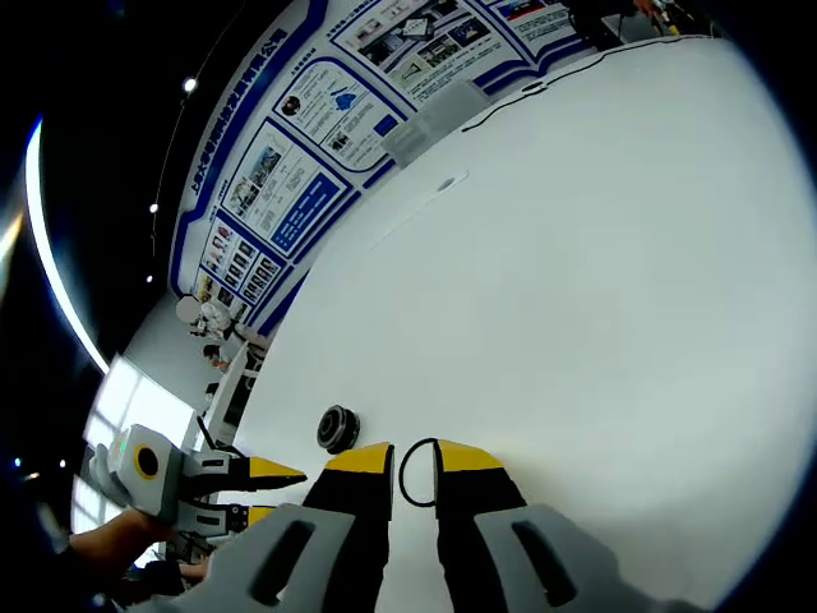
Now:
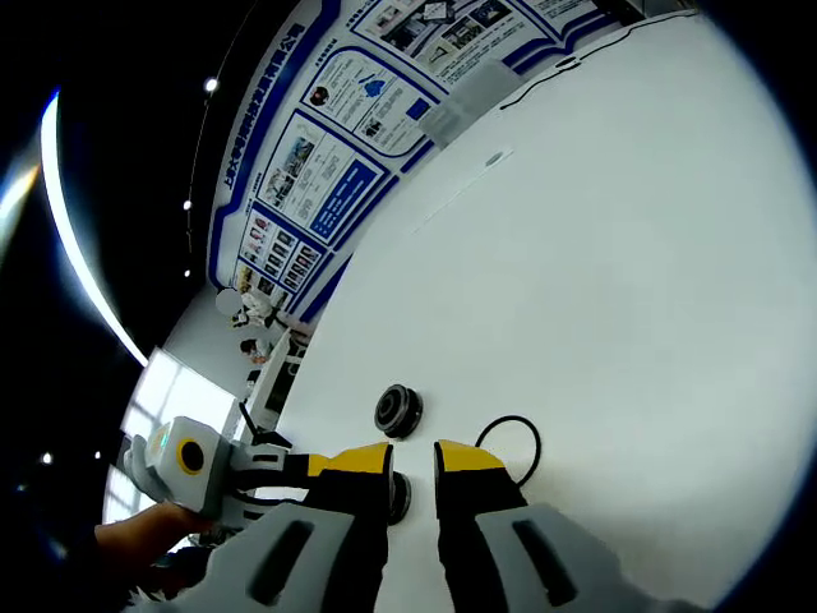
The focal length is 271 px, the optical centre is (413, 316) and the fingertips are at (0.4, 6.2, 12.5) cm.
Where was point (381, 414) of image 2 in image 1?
[322, 432]
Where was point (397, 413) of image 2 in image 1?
[336, 431]
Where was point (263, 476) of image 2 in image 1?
[212, 481]
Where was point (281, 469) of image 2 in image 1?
[226, 472]
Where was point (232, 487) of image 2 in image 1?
[188, 493]
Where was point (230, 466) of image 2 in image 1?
[183, 472]
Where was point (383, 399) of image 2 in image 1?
[324, 418]
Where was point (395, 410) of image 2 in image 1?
[333, 429]
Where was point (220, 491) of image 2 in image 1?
[175, 496]
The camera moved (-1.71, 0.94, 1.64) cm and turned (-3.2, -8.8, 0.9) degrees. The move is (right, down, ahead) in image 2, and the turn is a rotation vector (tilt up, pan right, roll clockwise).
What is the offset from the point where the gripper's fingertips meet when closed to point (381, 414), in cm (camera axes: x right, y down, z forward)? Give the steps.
In image 1: (322, 432)
Lens distortion: too large to triangulate
Depth by eye: about 20.7 cm
Right of the camera: about -2.6 cm
Down from the camera: about 7.9 cm
From the fingertips = (right, down, depth) - fingertips = (-2.6, 7.9, 20.7) - (0.4, 6.2, 12.5) = (-3.0, 1.7, 8.2) cm
Between the fingers? no
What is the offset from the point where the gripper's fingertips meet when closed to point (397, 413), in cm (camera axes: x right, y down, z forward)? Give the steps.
In image 1: (336, 431)
Lens distortion: too large to triangulate
Depth by eye: about 19.5 cm
Right of the camera: about -1.2 cm
Down from the camera: about 7.3 cm
From the fingertips = (right, down, depth) - fingertips = (-1.2, 7.3, 19.5) - (0.4, 6.2, 12.5) = (-1.6, 1.1, 7.0) cm
Between the fingers? no
